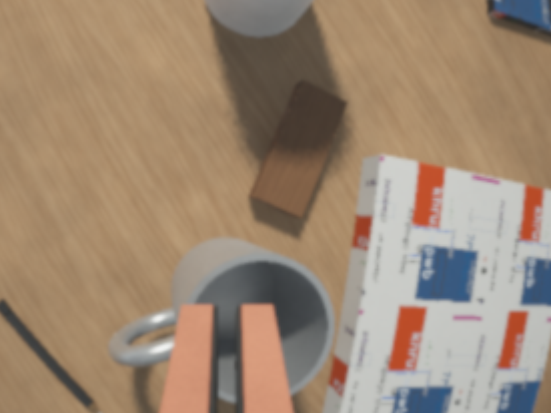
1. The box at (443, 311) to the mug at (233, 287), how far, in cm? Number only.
13.9
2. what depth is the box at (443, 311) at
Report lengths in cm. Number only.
30.7
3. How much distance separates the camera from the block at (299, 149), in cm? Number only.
29.4
